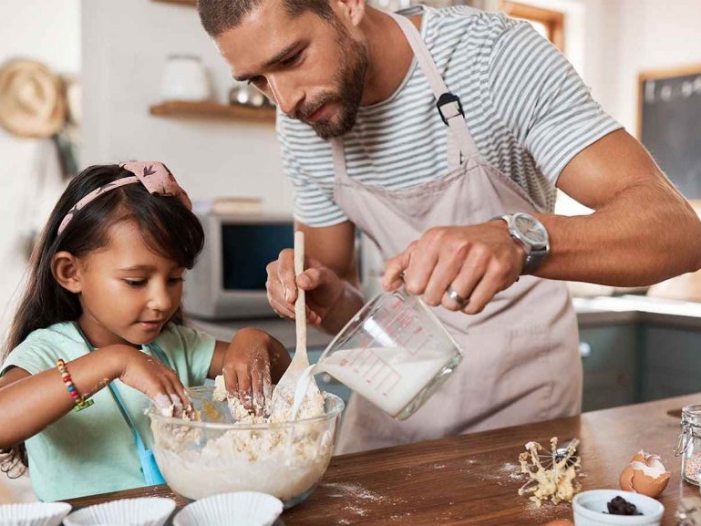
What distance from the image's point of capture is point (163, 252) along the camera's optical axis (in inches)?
51.3

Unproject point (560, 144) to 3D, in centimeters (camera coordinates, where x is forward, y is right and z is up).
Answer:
(123, 32, 18)

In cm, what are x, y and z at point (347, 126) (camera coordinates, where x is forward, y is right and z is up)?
(138, 0, 23)

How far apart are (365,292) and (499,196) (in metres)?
1.39

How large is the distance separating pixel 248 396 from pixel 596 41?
3.35m

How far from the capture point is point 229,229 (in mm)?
2501

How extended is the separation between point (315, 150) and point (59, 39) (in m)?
2.74

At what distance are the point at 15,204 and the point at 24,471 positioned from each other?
103 inches

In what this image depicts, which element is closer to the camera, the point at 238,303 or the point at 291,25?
the point at 291,25

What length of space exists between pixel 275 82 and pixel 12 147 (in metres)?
2.83

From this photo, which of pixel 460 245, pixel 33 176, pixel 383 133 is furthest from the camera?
pixel 33 176

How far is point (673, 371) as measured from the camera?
298 cm

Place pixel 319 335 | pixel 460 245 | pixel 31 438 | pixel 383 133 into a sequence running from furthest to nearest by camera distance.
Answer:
pixel 319 335, pixel 383 133, pixel 31 438, pixel 460 245

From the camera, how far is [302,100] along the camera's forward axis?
130cm

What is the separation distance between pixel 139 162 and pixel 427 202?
0.52 meters

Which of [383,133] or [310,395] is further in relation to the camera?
[383,133]

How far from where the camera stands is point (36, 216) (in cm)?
384

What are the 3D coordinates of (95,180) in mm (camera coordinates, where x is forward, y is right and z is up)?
(1369, -428, 139)

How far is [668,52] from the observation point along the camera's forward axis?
12.3 feet

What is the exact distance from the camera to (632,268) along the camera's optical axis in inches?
41.2

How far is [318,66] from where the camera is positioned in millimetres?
1275

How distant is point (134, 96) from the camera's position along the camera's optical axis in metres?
2.55

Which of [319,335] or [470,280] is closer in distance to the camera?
[470,280]
